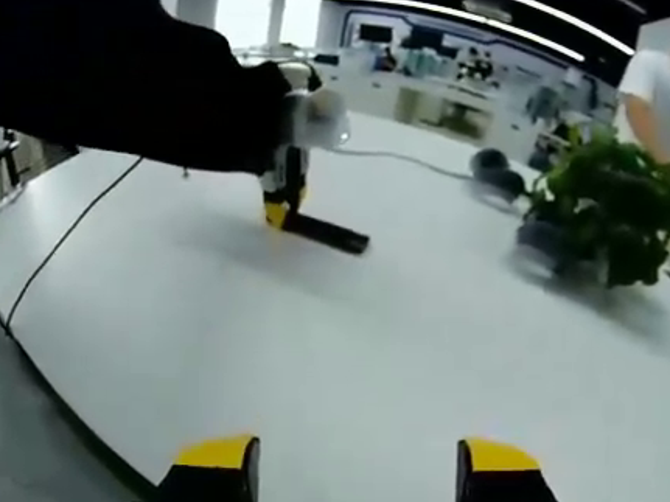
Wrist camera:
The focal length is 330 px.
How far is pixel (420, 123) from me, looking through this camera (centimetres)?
approx. 333.8 cm

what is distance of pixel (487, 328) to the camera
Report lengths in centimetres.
approx. 33.9 cm

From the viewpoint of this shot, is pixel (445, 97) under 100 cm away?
no

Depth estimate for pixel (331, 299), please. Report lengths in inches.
approx. 13.9 in

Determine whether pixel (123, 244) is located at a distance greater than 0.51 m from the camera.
no

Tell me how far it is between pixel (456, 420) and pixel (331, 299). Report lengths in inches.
approx. 7.1 in

